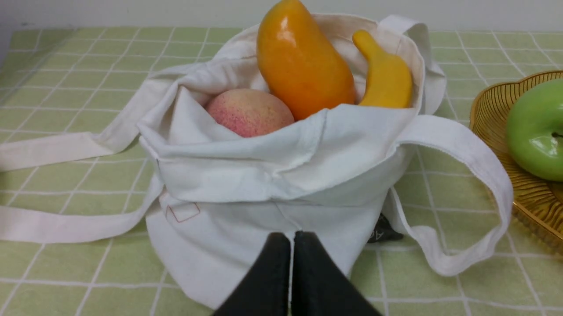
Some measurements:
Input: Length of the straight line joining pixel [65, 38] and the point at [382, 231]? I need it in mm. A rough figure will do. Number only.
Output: 501
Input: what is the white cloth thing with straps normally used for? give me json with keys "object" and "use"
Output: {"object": "cloth bag", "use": "carrying groceries and other items"}
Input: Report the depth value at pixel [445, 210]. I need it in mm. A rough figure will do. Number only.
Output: 312
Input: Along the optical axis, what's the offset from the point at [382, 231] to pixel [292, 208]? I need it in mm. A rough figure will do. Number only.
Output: -55
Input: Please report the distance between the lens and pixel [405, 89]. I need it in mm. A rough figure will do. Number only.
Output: 284
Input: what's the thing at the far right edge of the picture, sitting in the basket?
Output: a green apple
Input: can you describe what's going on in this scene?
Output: a white cloth bag lies open on a pale green tiled surface with some fruit inside, and its straps are spread out to the sides. a golden-brown basket holding more fruit is partly in view on the right. the dark tips of a gripper poke in from the bottom.
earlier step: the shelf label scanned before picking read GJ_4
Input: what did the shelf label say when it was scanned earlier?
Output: the shelf label read GJ_4.
